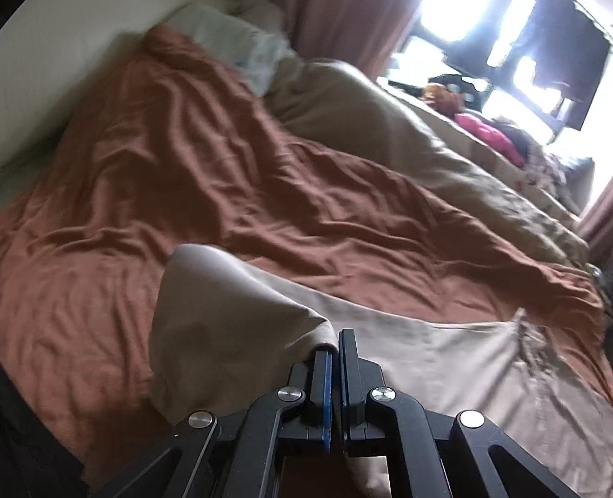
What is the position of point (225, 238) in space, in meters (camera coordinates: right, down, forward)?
(-0.119, -0.016, 0.411)

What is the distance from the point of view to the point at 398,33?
0.95m

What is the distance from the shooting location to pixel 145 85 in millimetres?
435

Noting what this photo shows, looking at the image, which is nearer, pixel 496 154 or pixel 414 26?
pixel 496 154

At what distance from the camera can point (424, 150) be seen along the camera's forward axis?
80.3 cm

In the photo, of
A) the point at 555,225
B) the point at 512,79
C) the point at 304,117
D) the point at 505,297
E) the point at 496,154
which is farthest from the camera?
the point at 512,79

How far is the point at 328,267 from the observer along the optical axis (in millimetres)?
441

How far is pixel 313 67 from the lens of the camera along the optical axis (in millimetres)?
740

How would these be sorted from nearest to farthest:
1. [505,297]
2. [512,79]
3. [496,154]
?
[505,297], [496,154], [512,79]

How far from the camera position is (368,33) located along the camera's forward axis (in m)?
0.95

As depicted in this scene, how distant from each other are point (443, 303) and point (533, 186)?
4.356ft

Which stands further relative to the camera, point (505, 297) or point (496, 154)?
point (496, 154)

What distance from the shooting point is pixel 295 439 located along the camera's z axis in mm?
60

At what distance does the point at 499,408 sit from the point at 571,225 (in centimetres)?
162.4

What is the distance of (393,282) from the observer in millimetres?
474

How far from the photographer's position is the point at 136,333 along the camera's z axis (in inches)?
10.31

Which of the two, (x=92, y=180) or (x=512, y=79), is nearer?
(x=92, y=180)

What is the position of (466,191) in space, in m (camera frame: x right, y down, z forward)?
(0.485, -0.183, 0.773)

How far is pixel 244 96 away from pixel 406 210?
428 mm

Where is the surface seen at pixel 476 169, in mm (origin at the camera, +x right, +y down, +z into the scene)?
(586, -285, 852)

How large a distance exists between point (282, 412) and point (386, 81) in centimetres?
175.2

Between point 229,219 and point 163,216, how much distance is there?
103mm

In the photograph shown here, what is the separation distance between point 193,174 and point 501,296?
67.7cm
